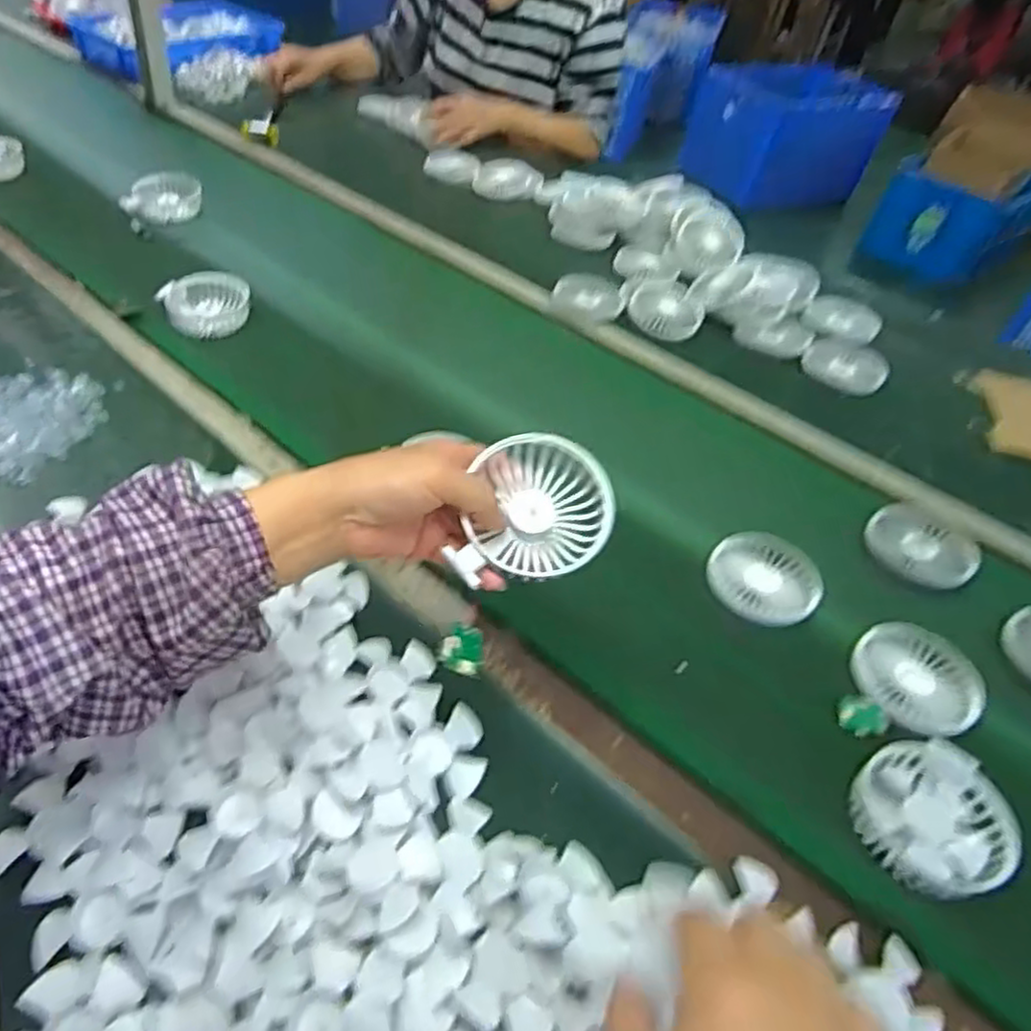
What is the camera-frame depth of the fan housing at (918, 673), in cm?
55.6
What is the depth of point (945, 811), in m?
0.456
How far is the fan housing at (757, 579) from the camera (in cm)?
61.2
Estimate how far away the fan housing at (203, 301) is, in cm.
82.8
